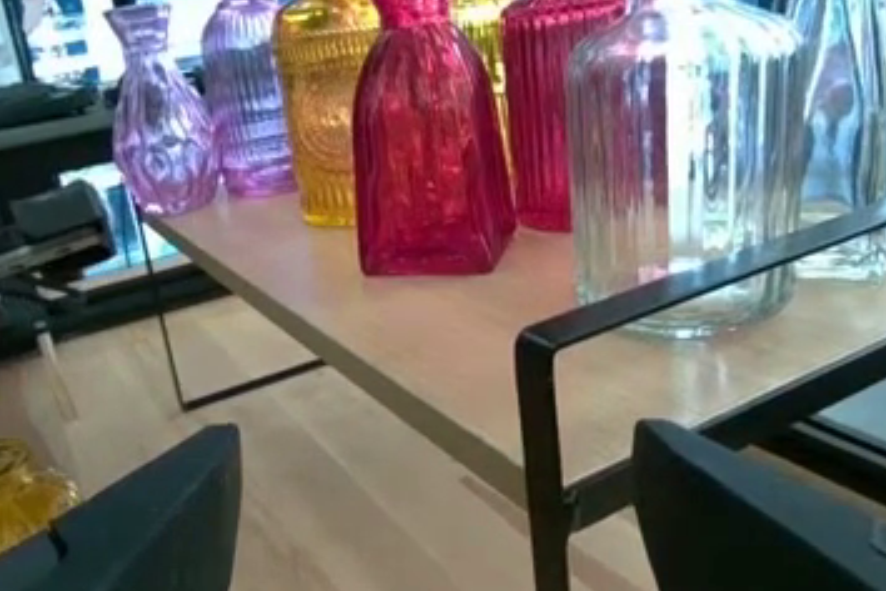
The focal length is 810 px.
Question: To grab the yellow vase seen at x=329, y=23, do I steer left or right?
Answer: left

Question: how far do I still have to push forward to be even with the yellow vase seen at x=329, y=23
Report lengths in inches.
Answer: 11.2

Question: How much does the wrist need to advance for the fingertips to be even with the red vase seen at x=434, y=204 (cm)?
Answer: 19.5

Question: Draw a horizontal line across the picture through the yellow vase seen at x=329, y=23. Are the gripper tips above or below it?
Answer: below

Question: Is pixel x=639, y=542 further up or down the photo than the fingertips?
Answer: down

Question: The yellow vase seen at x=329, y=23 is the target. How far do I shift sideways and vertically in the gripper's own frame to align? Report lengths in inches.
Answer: left: 1.0, up: 2.0

